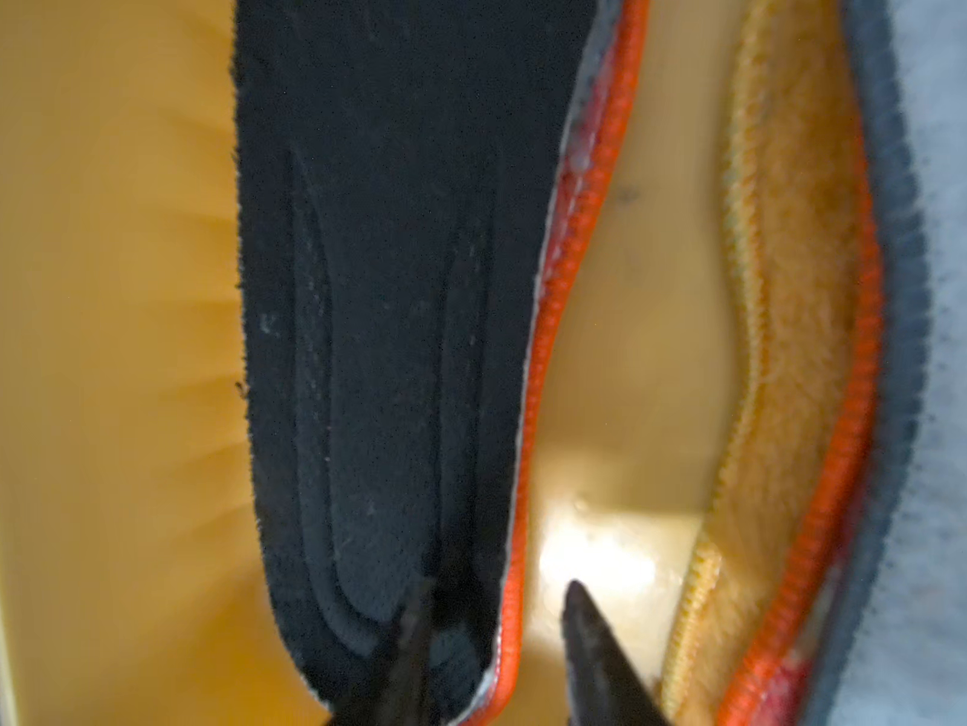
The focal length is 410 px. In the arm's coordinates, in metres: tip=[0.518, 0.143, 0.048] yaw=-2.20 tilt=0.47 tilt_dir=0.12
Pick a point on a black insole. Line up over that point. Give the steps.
Black insole: at (403, 104)
Where the gripper would land: (494, 598)
Gap right in the image ≈ -0.015 m
Gap up in the image ≈ 0.098 m
Image right, in the arm's axes = (cos(yaw), sin(yaw)) = (cos(-2.20), sin(-2.20)) = (-0.589, -0.808)
Image up, in the arm's axes = (-sin(yaw), cos(yaw)) = (0.808, -0.589)
Move = gap right * image right + gap up * image up = -0.015 * (-0.589, -0.808) + 0.098 * (0.808, -0.589) = (0.088, -0.046) m
New position = tip + move = (0.518, 0.143) + (0.088, -0.046) = (0.606, 0.097) m
Distance to move = sqrt(0.088^2 + (-0.046)^2) = 0.099 m
Already lined up (within 0.02 m)? 0.099 >= 0.02, so no
